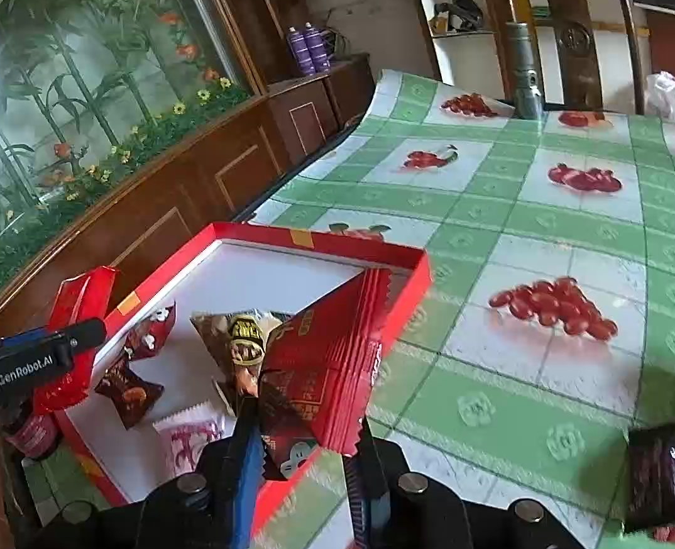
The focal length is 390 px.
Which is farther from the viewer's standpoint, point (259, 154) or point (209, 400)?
point (259, 154)

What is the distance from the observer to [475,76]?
1331 millimetres

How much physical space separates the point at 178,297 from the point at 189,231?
85.7cm

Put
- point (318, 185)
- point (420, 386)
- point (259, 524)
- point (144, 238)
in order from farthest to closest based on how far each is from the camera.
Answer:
1. point (144, 238)
2. point (318, 185)
3. point (420, 386)
4. point (259, 524)

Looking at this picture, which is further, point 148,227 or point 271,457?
point 148,227

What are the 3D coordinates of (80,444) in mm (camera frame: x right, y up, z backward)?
(-194, -127, -227)

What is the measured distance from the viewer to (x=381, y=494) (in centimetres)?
6.9

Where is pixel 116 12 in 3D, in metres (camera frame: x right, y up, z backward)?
(-0.661, 0.857, -0.869)

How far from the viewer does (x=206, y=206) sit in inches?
47.12

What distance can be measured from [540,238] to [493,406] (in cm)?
16.7

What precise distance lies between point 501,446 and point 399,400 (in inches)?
2.71

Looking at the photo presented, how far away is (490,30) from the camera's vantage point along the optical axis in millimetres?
1149

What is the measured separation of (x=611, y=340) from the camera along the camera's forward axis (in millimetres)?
205

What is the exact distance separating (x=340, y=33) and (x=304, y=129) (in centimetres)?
59.0

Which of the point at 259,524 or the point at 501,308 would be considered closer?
the point at 259,524

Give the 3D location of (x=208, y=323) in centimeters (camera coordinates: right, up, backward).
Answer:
(-8.4, -3.1, -24.2)

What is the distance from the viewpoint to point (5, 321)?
685mm

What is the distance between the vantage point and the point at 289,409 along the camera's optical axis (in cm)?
8.7

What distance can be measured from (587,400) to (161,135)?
4.074 feet

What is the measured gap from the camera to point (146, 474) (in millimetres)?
212

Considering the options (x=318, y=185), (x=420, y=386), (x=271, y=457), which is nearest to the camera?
(x=271, y=457)

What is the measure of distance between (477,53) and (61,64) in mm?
1418

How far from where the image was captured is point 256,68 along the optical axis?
129.0 cm
